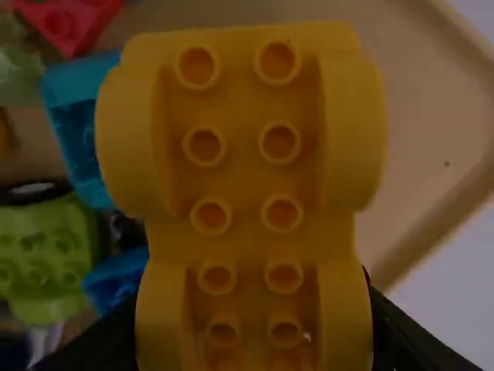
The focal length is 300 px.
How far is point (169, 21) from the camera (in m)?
0.122
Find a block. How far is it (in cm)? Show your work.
Position in the image: (248, 175)
Edge pixels: (112, 196), (373, 196)
Size in the image = 373 − 112 = 261 px
Actual size ≈ 5.4 cm
Depth = focal length × actual size / size in the image = 300 × 5.4 / 261 = 6.2 cm
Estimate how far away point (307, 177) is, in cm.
6.8
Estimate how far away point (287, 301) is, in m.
0.076
